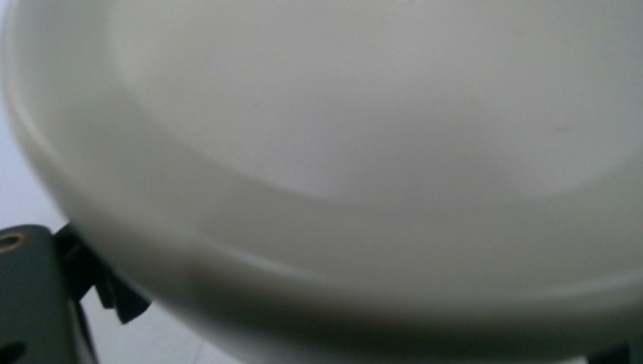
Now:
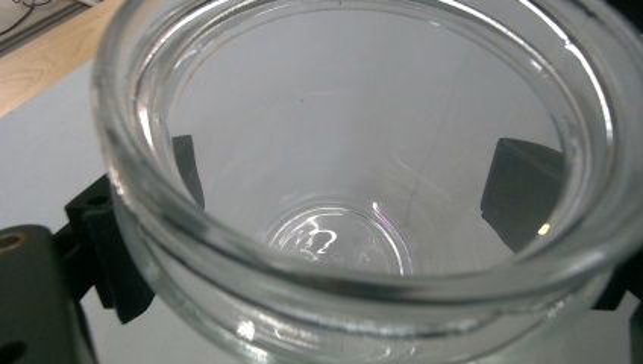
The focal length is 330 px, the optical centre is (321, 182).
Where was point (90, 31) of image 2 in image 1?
out of view
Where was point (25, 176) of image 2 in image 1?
out of view
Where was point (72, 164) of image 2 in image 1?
out of view
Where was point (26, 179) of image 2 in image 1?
out of view
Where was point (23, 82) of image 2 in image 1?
out of view
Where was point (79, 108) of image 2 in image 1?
out of view
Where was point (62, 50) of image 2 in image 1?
out of view
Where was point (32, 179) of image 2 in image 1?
out of view
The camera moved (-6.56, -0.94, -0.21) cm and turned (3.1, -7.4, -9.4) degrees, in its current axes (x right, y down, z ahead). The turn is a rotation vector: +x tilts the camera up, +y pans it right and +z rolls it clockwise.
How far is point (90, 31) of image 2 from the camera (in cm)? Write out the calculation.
Match in image 1: out of view, so can't triangulate
Depth by eye ≈ 33.2 cm
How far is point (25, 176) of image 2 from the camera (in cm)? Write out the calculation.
Match in image 1: out of view, so can't triangulate
Depth by eye ≈ 21.9 cm
